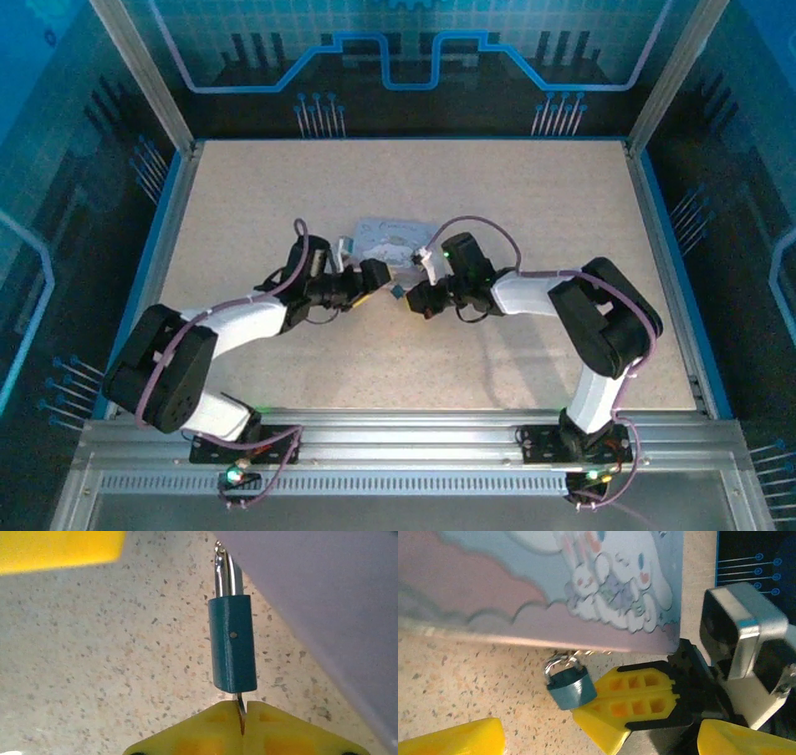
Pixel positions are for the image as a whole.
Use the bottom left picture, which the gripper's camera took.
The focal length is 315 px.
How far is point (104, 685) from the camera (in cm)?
18.0
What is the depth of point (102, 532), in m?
0.11
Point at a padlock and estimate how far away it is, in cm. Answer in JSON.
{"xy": [232, 643], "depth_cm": 8.2}
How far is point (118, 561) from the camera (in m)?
0.20
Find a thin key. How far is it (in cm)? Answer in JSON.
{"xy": [241, 707], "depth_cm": 8.5}
